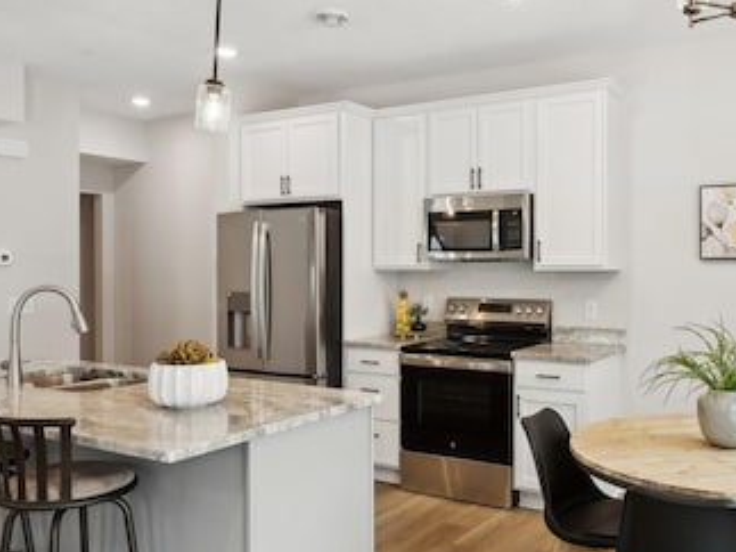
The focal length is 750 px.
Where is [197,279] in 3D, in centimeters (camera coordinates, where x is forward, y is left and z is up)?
(645, 139, -2)

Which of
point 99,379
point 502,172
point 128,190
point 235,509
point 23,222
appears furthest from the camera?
point 128,190

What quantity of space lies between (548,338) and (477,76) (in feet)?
5.84

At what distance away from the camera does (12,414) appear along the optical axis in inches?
97.9

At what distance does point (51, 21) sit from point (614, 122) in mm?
3066

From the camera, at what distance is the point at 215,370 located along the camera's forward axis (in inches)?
100

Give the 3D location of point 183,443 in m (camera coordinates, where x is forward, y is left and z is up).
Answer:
(2.01, 0.46, -0.43)

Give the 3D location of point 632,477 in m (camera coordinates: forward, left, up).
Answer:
(1.99, -0.73, -0.56)

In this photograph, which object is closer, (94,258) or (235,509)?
(235,509)

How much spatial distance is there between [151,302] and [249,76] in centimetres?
249

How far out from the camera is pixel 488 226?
14.8 ft

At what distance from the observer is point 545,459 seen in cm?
260

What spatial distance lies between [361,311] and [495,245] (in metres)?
1.03

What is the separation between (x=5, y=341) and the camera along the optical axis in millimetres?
5115

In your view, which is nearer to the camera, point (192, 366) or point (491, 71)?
point (192, 366)

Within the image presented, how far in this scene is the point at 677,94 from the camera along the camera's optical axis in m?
4.06

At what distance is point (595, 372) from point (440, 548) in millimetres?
1227

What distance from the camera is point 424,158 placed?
4.77 m

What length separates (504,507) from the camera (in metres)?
4.12

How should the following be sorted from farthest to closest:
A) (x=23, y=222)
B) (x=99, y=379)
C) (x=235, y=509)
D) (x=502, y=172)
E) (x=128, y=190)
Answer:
(x=128, y=190)
(x=23, y=222)
(x=502, y=172)
(x=99, y=379)
(x=235, y=509)

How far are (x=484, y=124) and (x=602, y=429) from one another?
2411 millimetres

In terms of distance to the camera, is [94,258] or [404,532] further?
[94,258]

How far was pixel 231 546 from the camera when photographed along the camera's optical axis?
7.50ft
